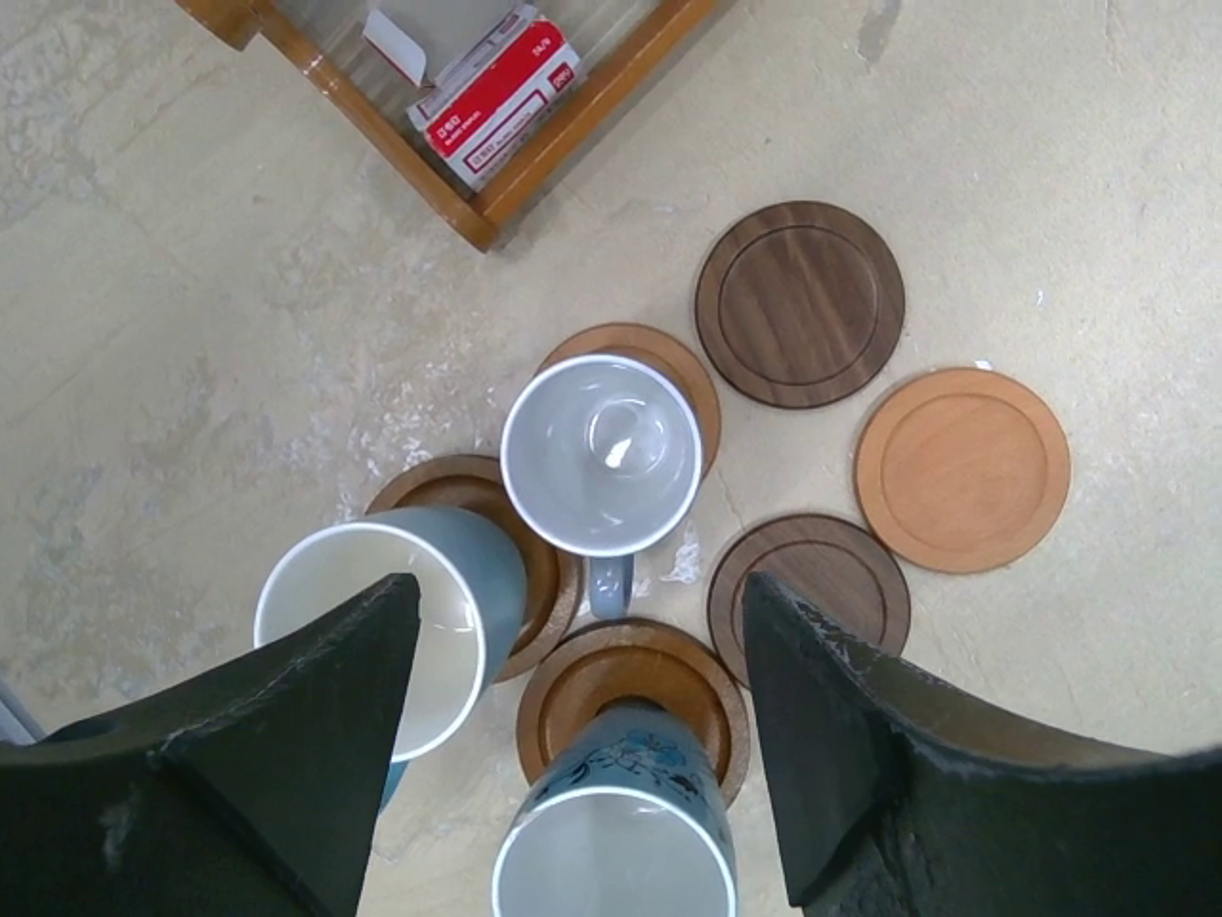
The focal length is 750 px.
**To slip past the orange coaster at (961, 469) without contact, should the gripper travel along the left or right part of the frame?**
left

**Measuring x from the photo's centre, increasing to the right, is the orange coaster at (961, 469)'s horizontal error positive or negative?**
positive

